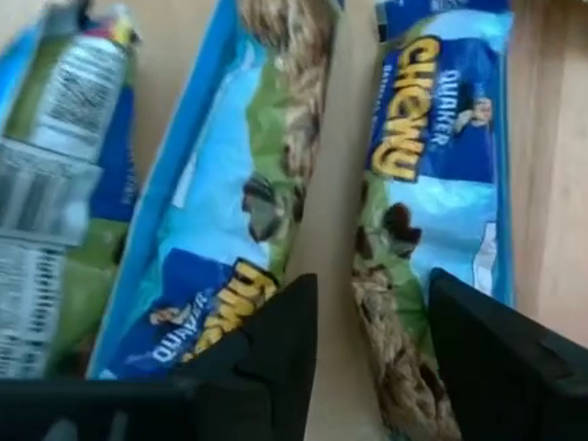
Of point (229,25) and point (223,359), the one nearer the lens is point (223,359).
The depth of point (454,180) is 3.4 inches.
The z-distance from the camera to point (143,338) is 3.3 inches.
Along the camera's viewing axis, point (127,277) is 3.7 inches out.
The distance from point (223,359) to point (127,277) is 1.5 inches.
